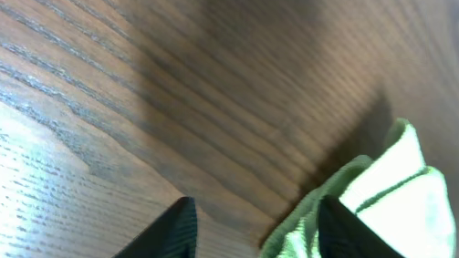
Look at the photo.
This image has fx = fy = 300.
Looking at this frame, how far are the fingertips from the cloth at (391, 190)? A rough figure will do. 136 millimetres
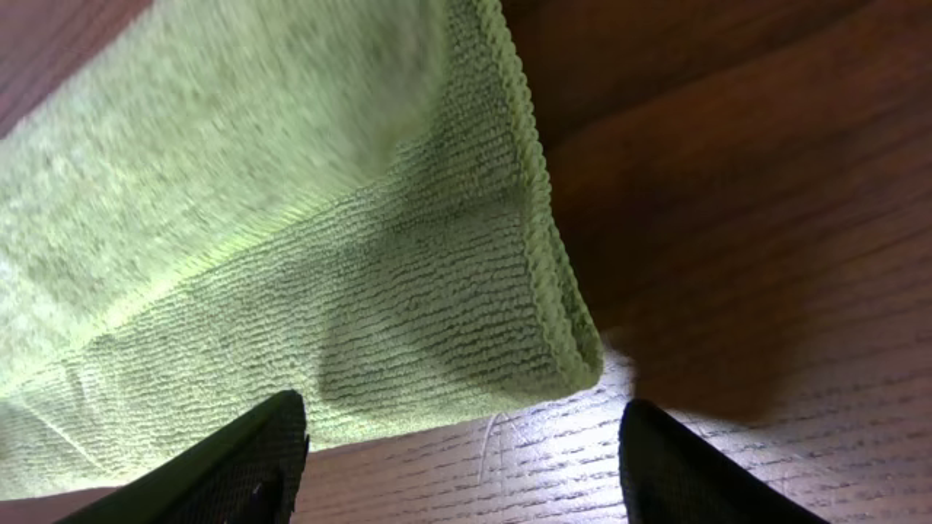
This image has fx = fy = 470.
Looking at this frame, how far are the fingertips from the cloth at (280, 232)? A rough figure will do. 67 millimetres
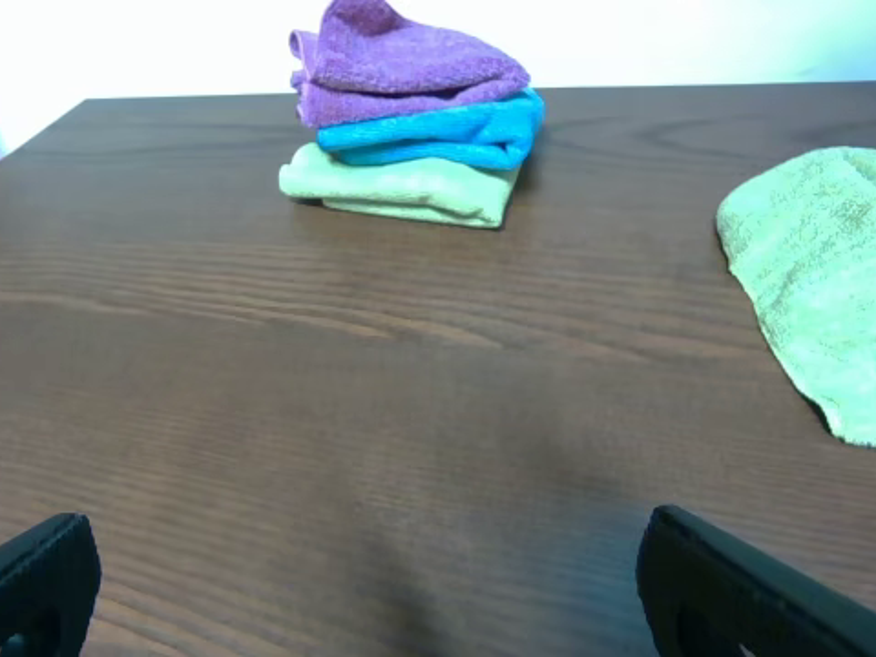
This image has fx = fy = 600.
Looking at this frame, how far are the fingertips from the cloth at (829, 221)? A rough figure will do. 323 millimetres
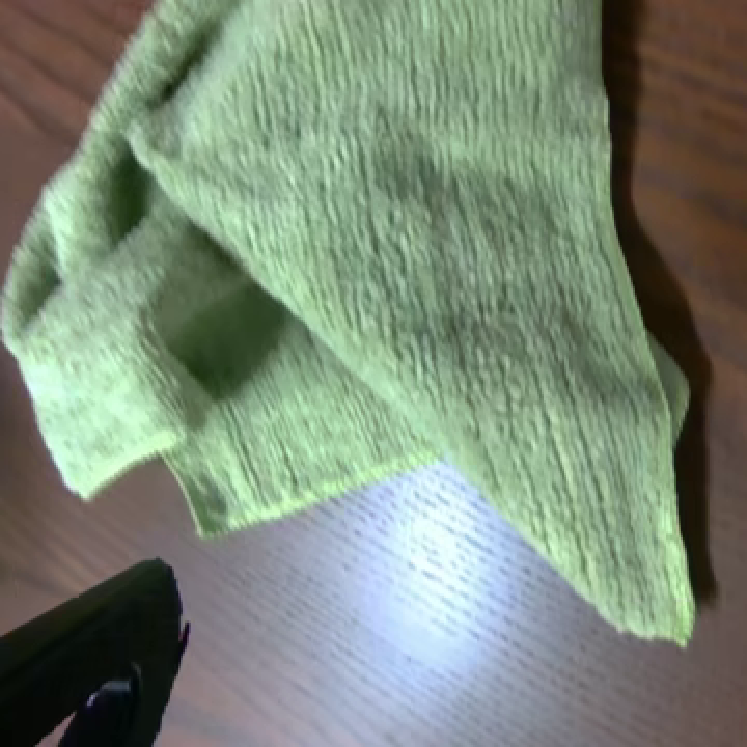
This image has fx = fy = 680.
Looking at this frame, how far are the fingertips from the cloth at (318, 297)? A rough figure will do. 101 millimetres
